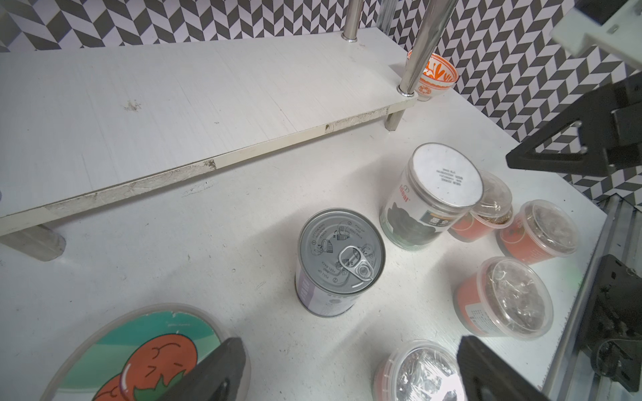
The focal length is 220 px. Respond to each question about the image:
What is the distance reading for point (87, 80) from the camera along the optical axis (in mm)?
233

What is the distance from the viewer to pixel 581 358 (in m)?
0.27

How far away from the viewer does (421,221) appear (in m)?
0.24

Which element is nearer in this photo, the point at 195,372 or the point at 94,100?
the point at 195,372

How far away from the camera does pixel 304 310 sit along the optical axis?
0.23 metres

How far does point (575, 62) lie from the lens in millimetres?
437

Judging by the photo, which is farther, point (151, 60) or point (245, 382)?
point (151, 60)

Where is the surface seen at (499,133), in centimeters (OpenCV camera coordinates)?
(35.6, -16.7, 49.9)

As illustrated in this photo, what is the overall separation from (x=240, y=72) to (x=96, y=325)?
295 mm

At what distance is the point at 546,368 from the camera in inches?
10.17

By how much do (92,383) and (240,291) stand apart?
0.12 m

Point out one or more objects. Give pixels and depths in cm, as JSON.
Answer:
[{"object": "picture-lid jar", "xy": [139, 346], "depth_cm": 12.3}]

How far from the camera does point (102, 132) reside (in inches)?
8.13

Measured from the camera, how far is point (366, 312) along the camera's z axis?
24.4cm

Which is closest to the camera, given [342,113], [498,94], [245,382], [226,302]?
[245,382]

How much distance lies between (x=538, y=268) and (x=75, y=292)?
547 mm

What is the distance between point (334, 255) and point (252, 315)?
0.11 meters

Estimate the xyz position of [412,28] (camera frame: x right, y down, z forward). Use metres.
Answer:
(0.204, -0.478, 0.619)
